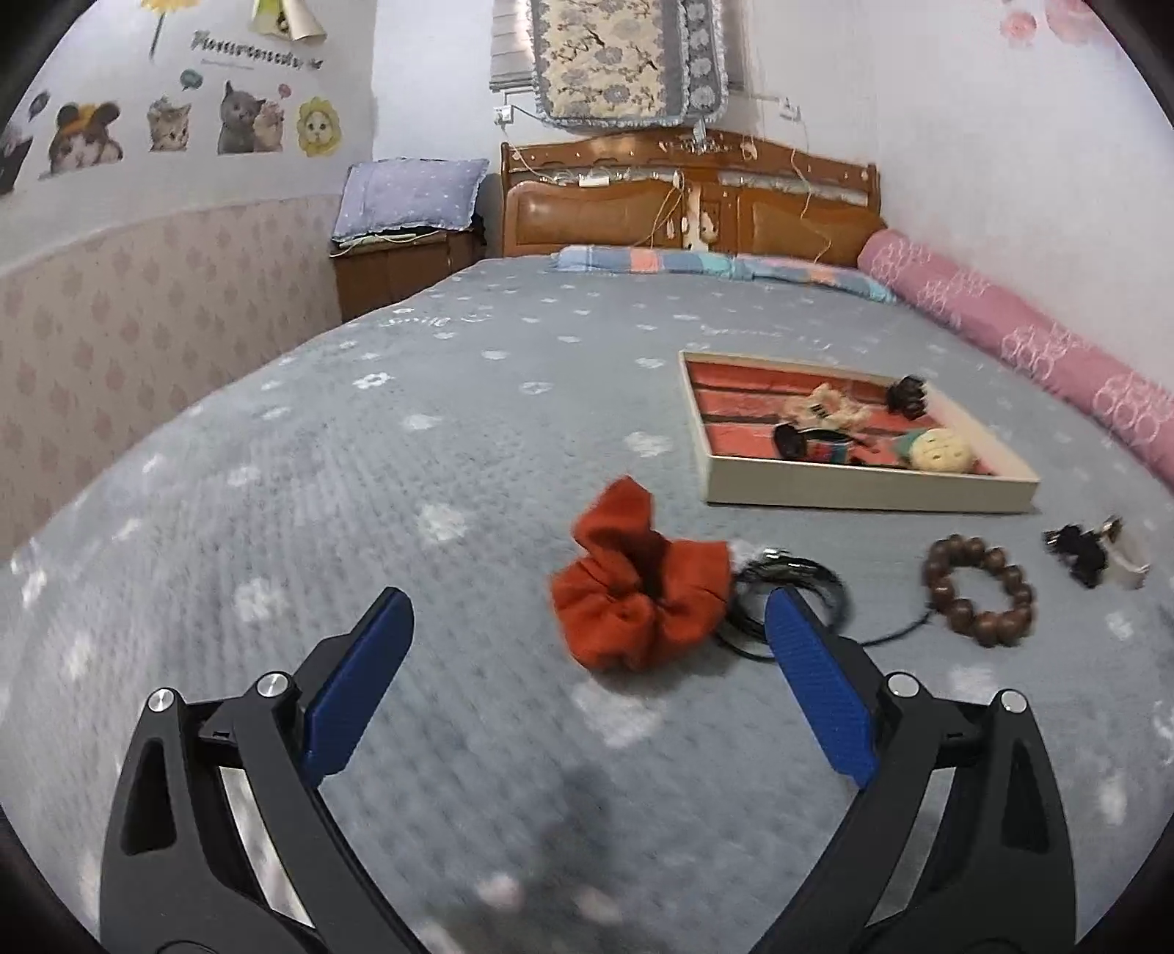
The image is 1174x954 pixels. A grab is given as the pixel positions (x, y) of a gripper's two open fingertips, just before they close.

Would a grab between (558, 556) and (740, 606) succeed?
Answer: Yes

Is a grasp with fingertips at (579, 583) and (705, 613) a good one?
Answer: No

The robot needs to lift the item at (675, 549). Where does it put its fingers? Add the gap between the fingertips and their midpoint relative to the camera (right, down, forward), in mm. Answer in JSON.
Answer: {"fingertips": [[552, 572], [743, 598]], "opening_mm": 90, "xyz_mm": [28, 55, 201]}

